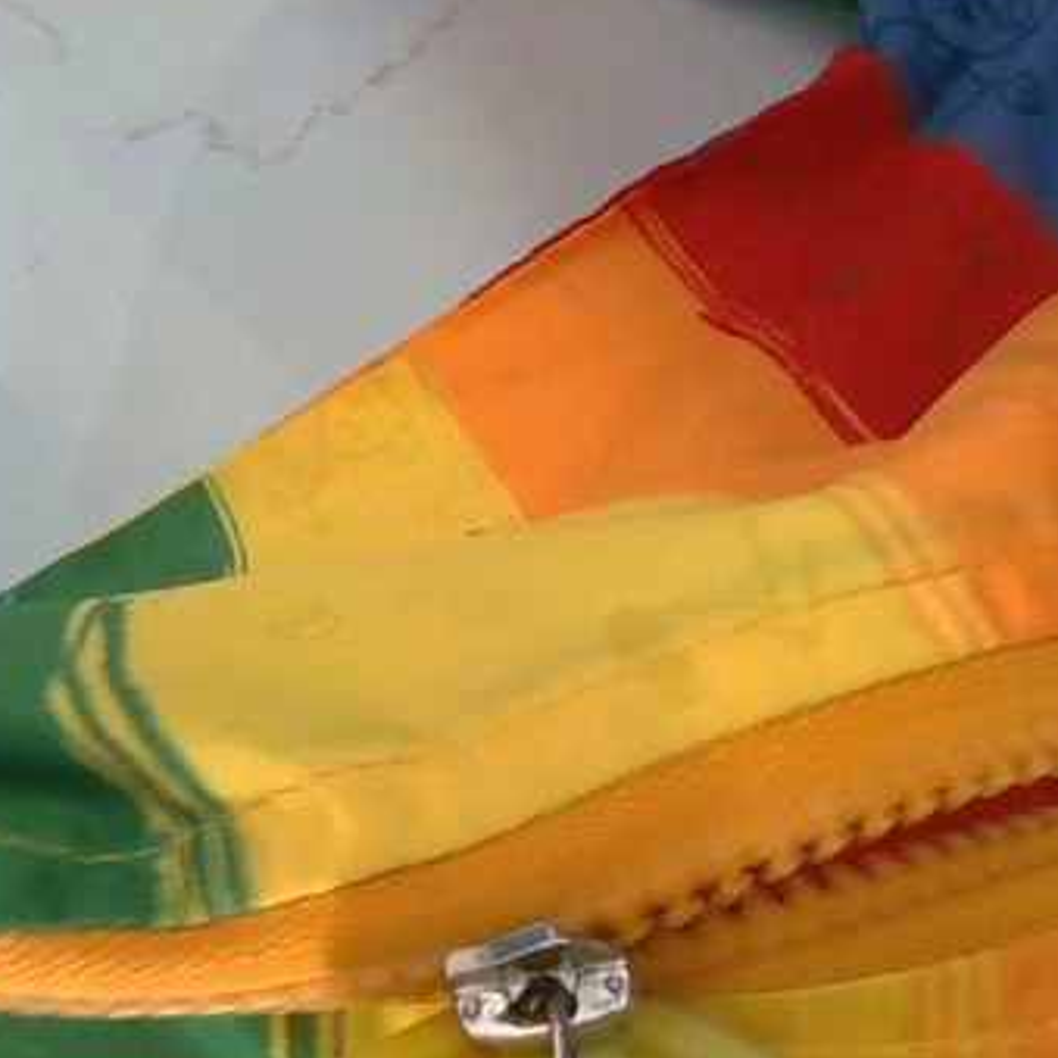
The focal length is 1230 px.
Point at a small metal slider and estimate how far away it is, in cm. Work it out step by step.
Position in the image: (535, 978)
Opposite edges: (459, 949), (589, 1029)
Span in pixels = sqrt((589 - 459)^2 + (1029 - 949)^2) = 153 px
Actual span: about 1.0 cm
Distance from the camera = focal length * actual span / span in pixels = 1230 * 1.0 / 153 = 8.0 cm
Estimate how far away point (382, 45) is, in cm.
35.8
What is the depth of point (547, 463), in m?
0.25
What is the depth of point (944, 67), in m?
0.24
